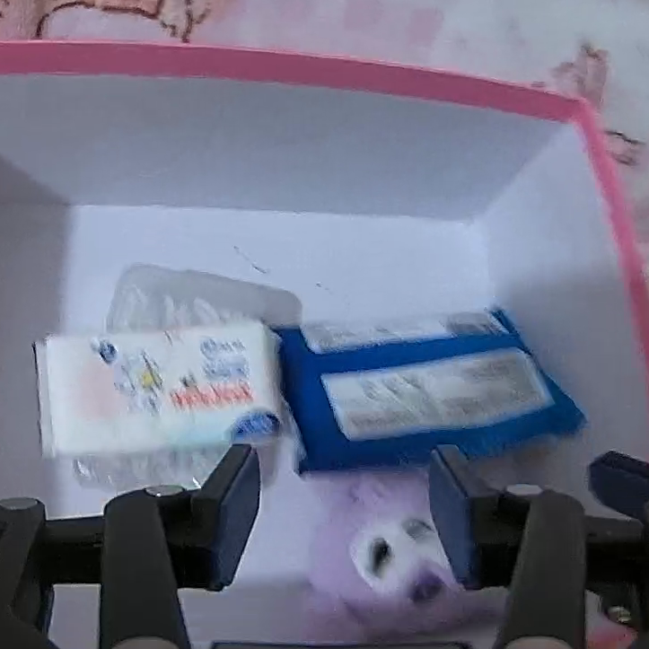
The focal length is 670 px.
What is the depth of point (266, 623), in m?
0.244
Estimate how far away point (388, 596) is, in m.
0.227
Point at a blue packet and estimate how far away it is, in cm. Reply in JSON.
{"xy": [434, 389], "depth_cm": 25.6}
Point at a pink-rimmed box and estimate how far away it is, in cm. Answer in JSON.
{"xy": [187, 65], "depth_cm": 21.3}
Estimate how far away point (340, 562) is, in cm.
23.6
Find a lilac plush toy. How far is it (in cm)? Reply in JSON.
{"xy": [384, 559], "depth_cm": 23.2}
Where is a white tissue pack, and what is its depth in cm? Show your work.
Pixel: (160, 393)
Edges: (153, 332), (164, 451)
Apparent size = √((164 - 153)² + (451 - 332)²) = 120 px
Physical size ≈ 4.0 cm
Distance from the camera = focal length × physical size / apparent size = 670 × 4.0 / 120 = 22.3 cm
